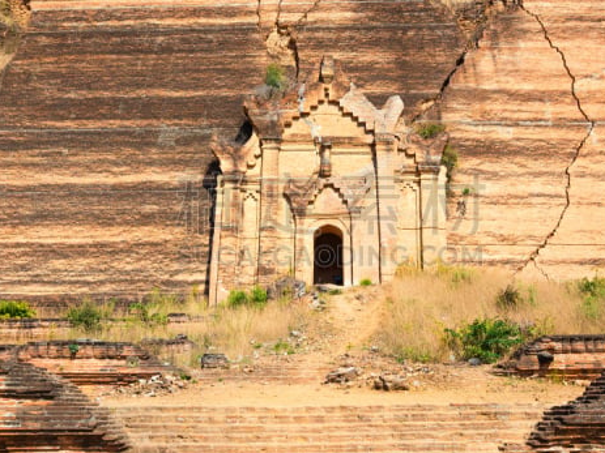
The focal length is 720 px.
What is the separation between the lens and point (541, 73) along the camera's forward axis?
20530 millimetres

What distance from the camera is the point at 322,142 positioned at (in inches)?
717

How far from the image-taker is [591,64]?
2068cm

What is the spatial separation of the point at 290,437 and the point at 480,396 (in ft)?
10.1

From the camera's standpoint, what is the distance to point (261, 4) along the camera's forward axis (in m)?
22.5

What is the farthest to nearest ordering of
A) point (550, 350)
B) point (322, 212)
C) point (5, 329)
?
point (322, 212)
point (5, 329)
point (550, 350)

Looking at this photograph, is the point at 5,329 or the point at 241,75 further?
the point at 241,75

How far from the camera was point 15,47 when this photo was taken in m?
23.4

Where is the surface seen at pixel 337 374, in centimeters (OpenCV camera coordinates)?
(56, 234, 1145)

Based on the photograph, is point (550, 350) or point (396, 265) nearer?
point (550, 350)

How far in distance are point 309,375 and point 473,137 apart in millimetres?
10185

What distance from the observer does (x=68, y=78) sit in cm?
2131

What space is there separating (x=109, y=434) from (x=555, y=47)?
58.3 feet

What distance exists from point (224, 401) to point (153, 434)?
1.73 m

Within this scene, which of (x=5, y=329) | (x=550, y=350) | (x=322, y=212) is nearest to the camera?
(x=550, y=350)

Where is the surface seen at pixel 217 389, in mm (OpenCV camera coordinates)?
(-1278, 2466, 10991)

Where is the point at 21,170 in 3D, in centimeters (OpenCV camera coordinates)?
(-751, -151, 1965)

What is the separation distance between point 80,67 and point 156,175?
4827 mm

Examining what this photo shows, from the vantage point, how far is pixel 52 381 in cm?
819

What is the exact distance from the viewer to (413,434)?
328 inches

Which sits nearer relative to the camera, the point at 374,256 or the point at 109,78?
the point at 374,256

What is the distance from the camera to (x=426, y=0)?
2216cm

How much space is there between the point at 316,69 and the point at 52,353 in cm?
1051
